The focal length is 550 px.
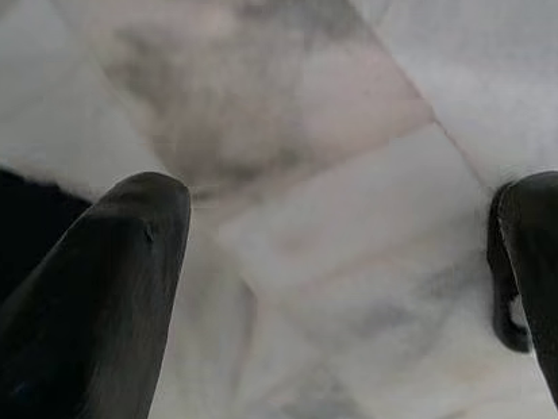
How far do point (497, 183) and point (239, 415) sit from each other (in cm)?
44.3

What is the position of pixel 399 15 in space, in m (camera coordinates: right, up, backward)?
(0.138, 0.223, -0.609)

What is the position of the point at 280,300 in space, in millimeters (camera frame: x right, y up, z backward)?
(3, -113, -701)

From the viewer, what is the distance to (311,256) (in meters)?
0.681

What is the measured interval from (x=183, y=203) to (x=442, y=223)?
0.576 meters

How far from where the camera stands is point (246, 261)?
2.308 ft

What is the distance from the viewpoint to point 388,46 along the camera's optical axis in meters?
0.618

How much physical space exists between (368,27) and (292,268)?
0.304m

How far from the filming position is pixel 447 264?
643mm

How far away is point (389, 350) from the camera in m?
0.679

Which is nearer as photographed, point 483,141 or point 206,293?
point 483,141

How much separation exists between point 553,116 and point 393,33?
0.202 meters

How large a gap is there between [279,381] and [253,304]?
10.5 cm

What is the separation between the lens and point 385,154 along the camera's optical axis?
0.639 meters

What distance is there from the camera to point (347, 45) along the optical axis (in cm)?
62.9

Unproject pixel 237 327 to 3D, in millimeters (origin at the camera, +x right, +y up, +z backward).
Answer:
(-52, -150, -723)

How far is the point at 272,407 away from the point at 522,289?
0.684 m

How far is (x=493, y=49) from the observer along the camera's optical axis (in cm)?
59.2

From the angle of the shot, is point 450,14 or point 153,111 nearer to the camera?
point 450,14

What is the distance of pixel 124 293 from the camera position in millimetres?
69
